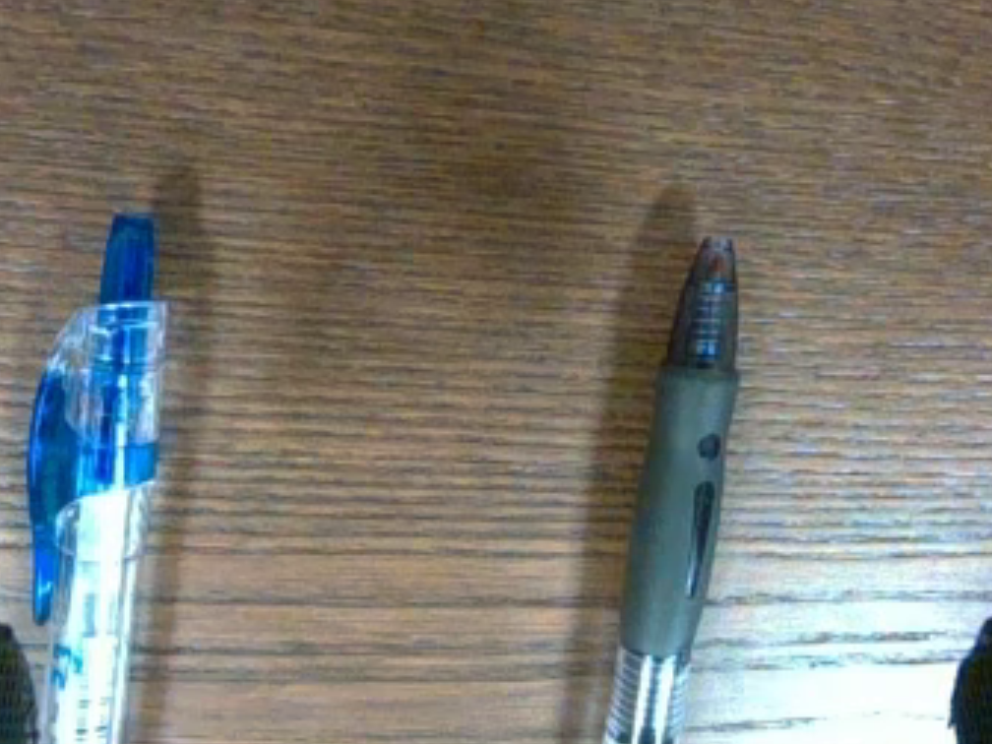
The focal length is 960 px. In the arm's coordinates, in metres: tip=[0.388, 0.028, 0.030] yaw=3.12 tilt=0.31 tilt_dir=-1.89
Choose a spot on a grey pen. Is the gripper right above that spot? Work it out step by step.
Grey pen: pixel (680, 482)
Spot straight below the gripper: (476, 527)
Error right in the image ~ 0.027 m
Error up in the image ~ 0.010 m
Image right, in the arm's axes = (cos(yaw), sin(yaw)) = (cos(3.12), sin(3.12)) = (-1.000, 0.022)
Image up, in the arm's axes = (-sin(yaw), cos(yaw)) = (-0.022, -1.000)
Move = error right * image right + error up * image up = 0.027 * (-1.000, 0.022) + 0.010 * (-0.022, -1.000) = (-0.027, -0.009) m
Target = tip + move = (0.388, 0.028) + (-0.027, -0.009) = (0.361, 0.019) m
Distance to move = sqrt((-0.027)**2 + (-0.009)**2) = 0.028 m
Lined up (within 0.02 m)? 0.028 >= 0.02, so no
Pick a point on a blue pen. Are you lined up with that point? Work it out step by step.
Blue pen: pixel (98, 400)
Spot straight below the gripper: (476, 527)
Error right in the image ~ -0.046 m
Error up in the image ~ 0.021 m
Image right, in the arm's axes = (cos(yaw), sin(yaw)) = (cos(3.12), sin(3.12)) = (-1.000, 0.022)
Image up, in the arm's axes = (-sin(yaw), cos(yaw)) = (-0.022, -1.000)
Move = error right * image right + error up * image up = -0.046 * (-1.000, 0.022) + 0.021 * (-0.022, -1.000) = (0.046, -0.022) m
Target = tip + move = (0.388, 0.028) + (0.046, -0.022) = (0.434, 0.006) m
Distance to move = sqrt(0.046**2 + (-0.022)**2) = 0.051 m
Lined up (within 0.02 m)? 0.051 >= 0.02, so no
